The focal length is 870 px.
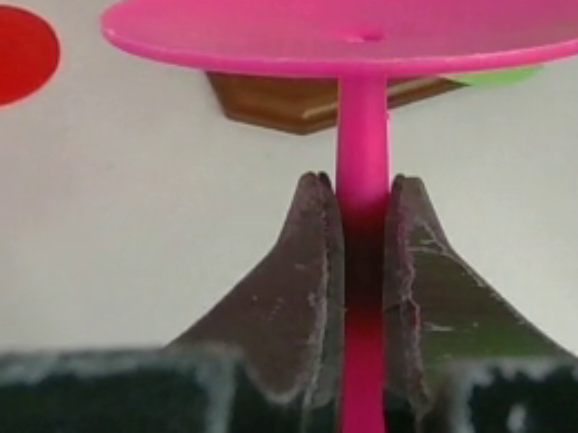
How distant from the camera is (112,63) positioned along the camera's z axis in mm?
507

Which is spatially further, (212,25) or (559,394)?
(212,25)

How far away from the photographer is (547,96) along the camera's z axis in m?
0.523

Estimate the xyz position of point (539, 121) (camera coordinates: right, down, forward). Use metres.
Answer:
(0.152, -0.058, 0.513)

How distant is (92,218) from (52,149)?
0.048 m

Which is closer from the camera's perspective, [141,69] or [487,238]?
[487,238]

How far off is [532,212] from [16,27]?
31.5 centimetres

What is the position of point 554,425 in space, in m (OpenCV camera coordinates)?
(0.011, 0.009, 0.037)

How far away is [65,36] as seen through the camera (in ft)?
1.684

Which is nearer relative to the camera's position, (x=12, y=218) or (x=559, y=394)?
(x=559, y=394)

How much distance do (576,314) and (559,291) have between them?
0.047 ft

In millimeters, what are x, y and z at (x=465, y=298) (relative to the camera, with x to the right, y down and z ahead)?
(19, 9, 94)

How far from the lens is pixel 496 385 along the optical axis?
4.1cm

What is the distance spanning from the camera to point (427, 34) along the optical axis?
119mm

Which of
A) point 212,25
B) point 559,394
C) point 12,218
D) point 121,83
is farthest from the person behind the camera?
point 121,83

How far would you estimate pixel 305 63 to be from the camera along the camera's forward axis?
10.6 cm

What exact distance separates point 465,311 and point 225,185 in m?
0.387

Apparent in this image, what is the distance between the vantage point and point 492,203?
1.578 feet

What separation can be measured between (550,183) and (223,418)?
47.4 centimetres

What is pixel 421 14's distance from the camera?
131 millimetres

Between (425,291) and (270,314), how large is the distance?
17mm

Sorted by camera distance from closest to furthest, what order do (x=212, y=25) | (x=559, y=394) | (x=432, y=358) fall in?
1. (x=559, y=394)
2. (x=432, y=358)
3. (x=212, y=25)

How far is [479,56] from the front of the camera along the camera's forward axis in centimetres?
10.7
